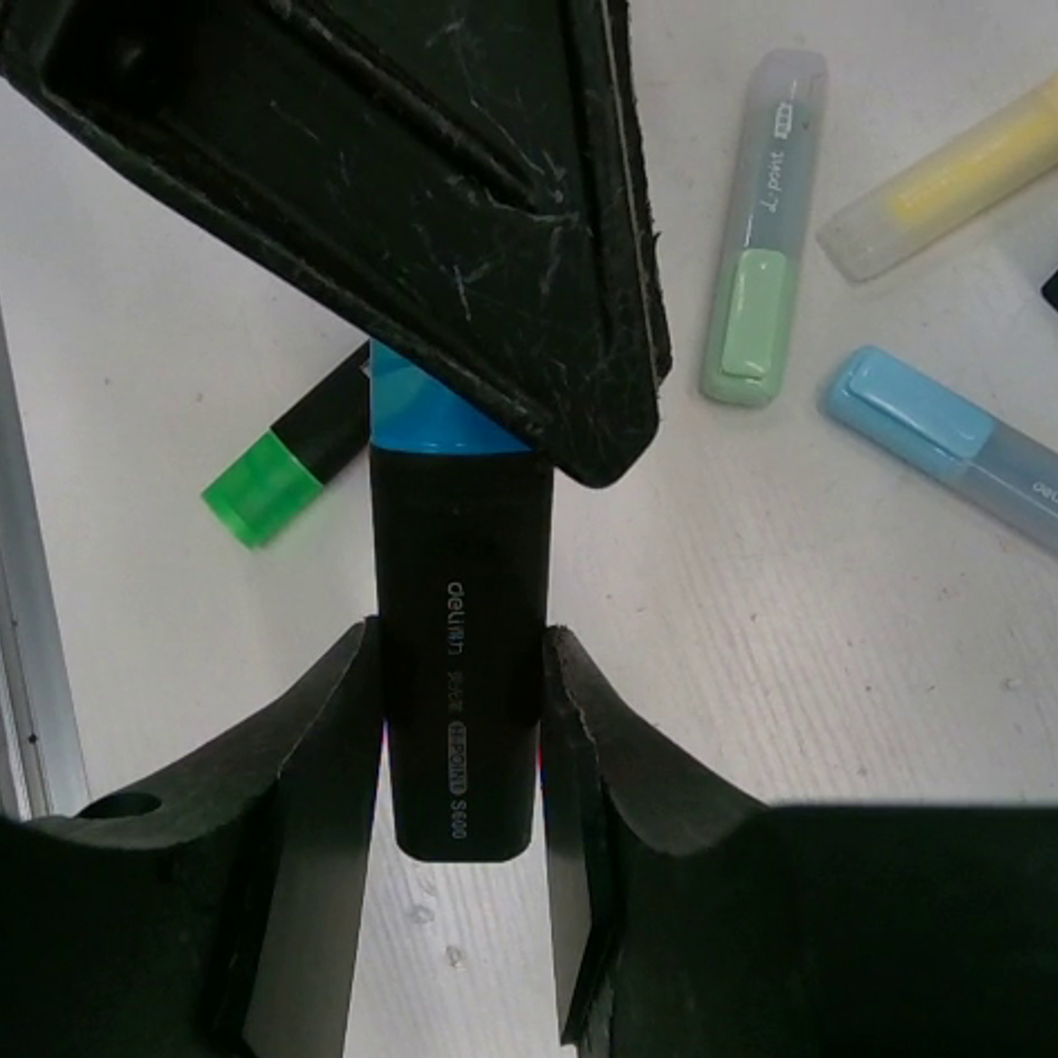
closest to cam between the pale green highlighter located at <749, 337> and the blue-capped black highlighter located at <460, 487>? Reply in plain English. The blue-capped black highlighter sits closer.
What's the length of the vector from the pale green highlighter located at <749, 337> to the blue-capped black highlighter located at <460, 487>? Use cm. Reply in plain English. Around 16.9cm.
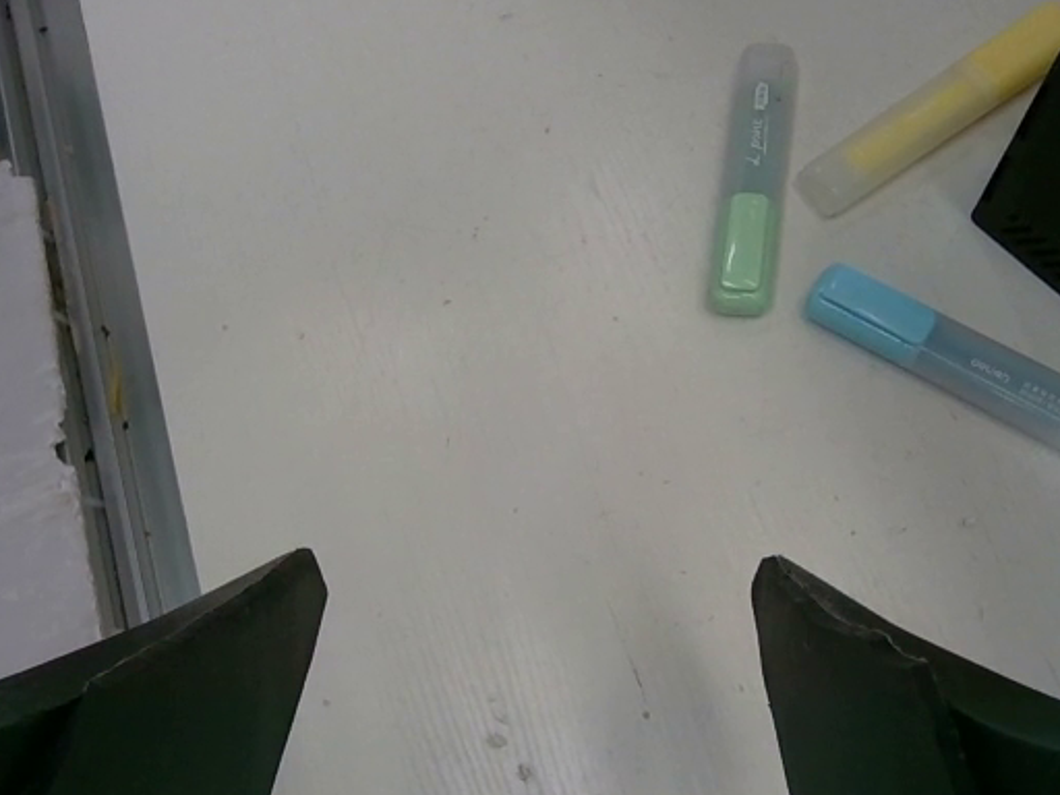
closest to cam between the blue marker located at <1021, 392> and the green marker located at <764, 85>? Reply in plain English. The blue marker sits closer.
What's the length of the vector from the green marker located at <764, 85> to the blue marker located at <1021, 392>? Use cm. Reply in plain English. Around 15.8cm.
